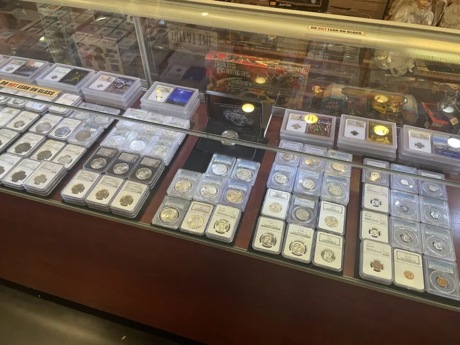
Input: distance from camera to the plastic coin holder near (376,262)?
A. 69.6 cm
B. 145.0 cm
C. 33.4 cm
Output: A
Input: For this image, determine the depth of pixel (392,181).
A. 35.9 cm
B. 16.3 cm
C. 7.4 cm
D. 78.8 cm
Output: D
Input: Estimate the camera's range to pixel (272,261).
A. 72.0 cm
B. 134.9 cm
C. 253.0 cm
D. 38.4 cm
Output: A
